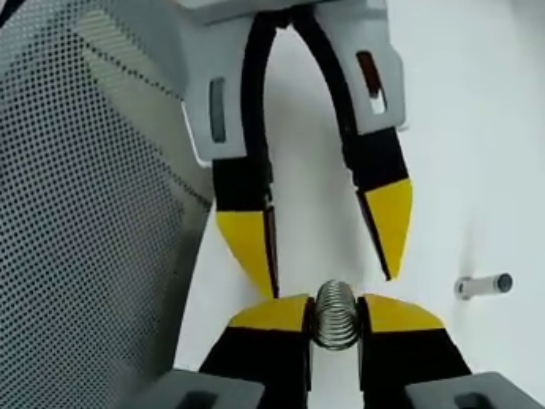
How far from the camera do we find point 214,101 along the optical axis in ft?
0.44

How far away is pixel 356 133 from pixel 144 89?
14.6 cm

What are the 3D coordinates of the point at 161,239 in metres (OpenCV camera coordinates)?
(-0.083, 0.028, 0.242)

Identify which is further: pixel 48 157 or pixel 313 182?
pixel 313 182

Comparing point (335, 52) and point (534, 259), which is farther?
point (534, 259)

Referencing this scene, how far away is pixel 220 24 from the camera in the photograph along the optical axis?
0.408 ft

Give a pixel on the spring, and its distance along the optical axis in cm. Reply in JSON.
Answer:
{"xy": [335, 315], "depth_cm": 11.0}

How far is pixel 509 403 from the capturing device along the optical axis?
0.145 ft

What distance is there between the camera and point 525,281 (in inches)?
7.73

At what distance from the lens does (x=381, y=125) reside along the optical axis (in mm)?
127

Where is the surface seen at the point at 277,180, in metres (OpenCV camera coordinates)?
(0.004, -0.018, 0.250)

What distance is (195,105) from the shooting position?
0.441 feet

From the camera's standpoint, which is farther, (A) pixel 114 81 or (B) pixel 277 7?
(A) pixel 114 81

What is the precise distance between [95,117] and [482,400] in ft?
0.71

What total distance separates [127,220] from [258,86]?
0.442 feet

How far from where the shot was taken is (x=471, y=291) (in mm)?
183

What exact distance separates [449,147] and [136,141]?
0.23 meters

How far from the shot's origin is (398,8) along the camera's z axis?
0.29 metres
